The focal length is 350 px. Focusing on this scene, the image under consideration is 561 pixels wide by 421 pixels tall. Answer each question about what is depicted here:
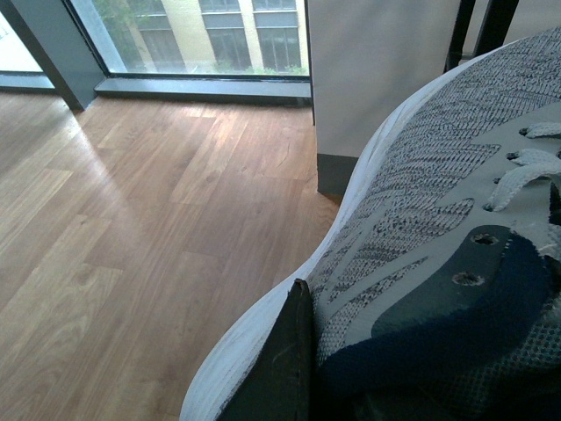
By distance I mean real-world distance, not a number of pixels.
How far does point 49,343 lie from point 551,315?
2.781 ft

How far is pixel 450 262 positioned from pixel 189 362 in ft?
2.107

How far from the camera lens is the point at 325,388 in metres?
0.066

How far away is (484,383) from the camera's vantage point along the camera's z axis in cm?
6.6

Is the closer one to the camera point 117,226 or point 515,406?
point 515,406

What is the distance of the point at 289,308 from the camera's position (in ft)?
0.271

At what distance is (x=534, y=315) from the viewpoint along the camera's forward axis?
0.064 metres

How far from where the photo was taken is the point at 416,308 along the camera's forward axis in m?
0.067

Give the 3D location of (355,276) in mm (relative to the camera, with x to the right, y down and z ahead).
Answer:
(18, 16, 85)

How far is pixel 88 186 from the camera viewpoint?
1009mm

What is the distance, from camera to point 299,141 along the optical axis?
99.6 cm

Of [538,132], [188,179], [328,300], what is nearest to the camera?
[328,300]

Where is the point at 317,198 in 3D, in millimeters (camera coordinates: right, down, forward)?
(88, -29, 840)

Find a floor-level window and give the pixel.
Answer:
[202, 39]

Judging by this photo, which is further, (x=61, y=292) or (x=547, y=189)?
(x=61, y=292)

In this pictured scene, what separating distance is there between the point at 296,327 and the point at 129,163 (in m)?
1.090

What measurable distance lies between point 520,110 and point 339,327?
0.339ft

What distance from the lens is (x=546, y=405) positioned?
64 millimetres
